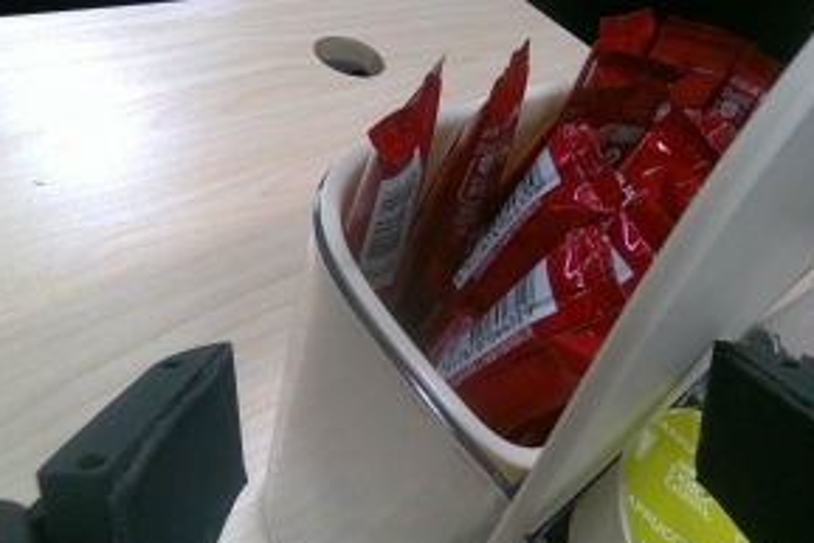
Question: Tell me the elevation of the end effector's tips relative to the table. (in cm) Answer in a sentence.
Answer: The drop is 12.3 centimeters.

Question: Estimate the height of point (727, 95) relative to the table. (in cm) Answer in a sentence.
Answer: It's 14.6 centimeters up.

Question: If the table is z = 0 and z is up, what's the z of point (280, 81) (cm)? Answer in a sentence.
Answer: It's 0.0 centimeters up.

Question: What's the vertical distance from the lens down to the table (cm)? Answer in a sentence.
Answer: It's 21.0 centimeters up.

